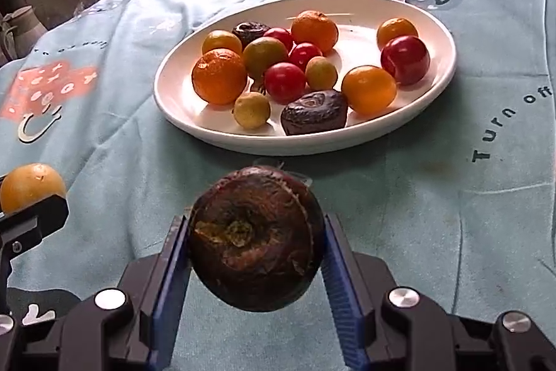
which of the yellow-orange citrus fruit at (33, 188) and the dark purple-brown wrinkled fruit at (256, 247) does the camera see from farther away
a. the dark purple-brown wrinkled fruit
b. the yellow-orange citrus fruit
b.
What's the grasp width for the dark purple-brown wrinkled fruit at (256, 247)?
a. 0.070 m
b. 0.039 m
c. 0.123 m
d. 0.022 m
b.
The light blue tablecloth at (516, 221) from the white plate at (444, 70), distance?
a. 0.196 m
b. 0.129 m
b.
